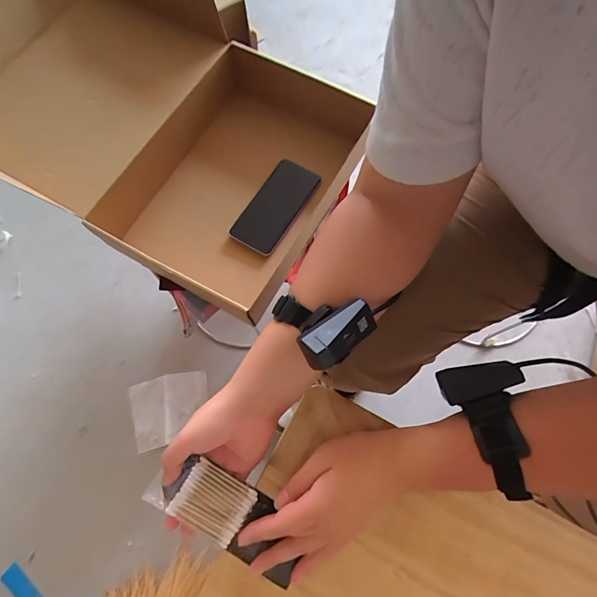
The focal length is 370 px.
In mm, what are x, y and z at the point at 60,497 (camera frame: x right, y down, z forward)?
(-534, 448, 823)

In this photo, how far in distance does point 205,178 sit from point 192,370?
52.2cm

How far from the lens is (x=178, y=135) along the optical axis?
54.6 cm

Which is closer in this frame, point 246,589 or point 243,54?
point 246,589

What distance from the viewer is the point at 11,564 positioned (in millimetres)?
796

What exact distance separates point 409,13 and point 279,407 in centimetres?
32.2

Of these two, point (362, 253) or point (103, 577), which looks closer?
point (362, 253)

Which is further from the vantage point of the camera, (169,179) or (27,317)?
(27,317)

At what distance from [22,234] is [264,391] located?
1101 millimetres

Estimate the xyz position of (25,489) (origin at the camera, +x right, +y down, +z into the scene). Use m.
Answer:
(-0.610, 0.427, 0.818)

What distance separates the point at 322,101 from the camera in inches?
22.65

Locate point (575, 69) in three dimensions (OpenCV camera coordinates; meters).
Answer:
(0.151, -0.125, 0.200)

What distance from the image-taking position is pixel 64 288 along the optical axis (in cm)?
102.1

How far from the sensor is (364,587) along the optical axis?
1.156 feet

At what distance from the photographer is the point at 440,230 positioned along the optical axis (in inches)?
14.09

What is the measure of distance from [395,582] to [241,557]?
150mm

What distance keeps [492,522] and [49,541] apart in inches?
35.91

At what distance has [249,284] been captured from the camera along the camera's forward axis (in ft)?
1.773

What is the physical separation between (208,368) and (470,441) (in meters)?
0.743

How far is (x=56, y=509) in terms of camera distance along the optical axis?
0.815m

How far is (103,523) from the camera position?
0.816m

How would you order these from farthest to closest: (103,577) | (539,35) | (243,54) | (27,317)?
(27,317) > (103,577) > (243,54) > (539,35)

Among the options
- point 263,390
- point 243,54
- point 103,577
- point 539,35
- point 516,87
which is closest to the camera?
point 539,35
